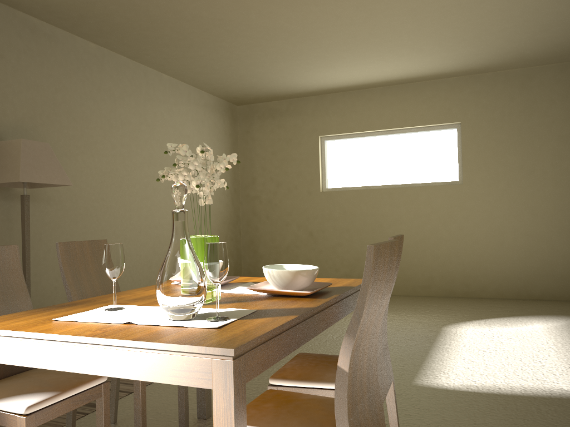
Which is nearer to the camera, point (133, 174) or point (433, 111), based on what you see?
point (133, 174)

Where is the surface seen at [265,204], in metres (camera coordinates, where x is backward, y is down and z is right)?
(-7.80, -0.15, -0.31)

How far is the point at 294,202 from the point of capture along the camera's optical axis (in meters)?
7.61

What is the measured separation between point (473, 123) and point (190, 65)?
12.4 ft

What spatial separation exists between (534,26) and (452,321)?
10.3ft

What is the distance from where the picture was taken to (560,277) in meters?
6.20

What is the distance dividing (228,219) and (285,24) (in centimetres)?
353

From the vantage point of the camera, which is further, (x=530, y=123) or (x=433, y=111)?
(x=433, y=111)

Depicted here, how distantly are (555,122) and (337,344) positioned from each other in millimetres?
4215

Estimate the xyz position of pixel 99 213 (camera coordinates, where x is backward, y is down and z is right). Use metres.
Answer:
(-5.11, 0.00, -1.92)

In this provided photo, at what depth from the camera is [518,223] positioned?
252 inches

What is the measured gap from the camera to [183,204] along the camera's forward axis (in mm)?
1531

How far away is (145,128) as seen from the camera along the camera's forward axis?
5.83m

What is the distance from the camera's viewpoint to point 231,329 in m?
1.37

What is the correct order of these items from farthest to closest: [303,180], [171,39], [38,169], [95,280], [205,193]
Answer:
[303,180], [171,39], [38,169], [95,280], [205,193]

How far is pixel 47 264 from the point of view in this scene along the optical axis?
449 centimetres

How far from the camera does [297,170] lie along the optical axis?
7.59 m

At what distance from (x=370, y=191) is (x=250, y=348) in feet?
19.9

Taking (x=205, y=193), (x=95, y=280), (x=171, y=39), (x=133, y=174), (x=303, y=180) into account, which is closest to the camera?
(x=205, y=193)

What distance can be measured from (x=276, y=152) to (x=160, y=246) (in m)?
2.58

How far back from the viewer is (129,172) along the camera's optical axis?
555 cm

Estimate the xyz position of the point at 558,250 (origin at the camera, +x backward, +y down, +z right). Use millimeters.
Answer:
(-6214, 466, 3437)

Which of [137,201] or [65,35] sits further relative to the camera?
[137,201]
